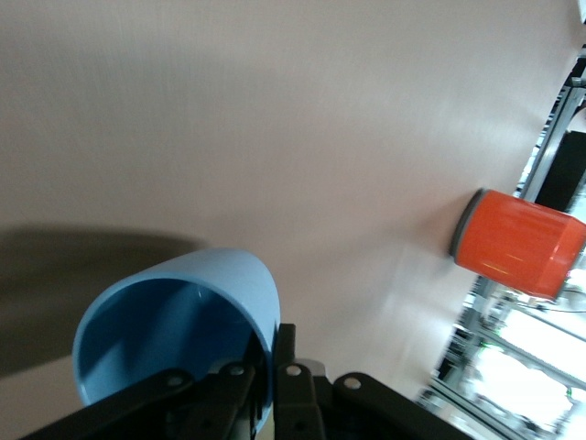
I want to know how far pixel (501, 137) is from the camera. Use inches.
25.4
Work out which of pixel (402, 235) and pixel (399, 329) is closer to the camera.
pixel (402, 235)
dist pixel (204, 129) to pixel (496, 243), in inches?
22.6
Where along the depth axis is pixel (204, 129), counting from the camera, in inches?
7.6
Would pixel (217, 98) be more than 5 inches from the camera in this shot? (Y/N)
Y
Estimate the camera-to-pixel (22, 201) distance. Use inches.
5.7
